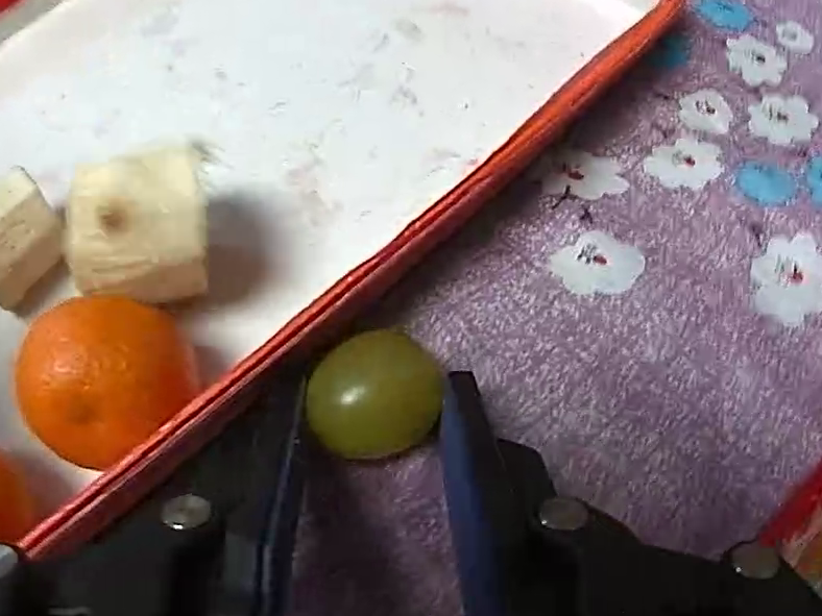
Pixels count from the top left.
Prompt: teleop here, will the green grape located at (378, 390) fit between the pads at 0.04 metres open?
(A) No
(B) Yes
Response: (B) Yes

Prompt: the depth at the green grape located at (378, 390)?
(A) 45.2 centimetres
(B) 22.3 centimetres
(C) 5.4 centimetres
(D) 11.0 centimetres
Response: (D) 11.0 centimetres

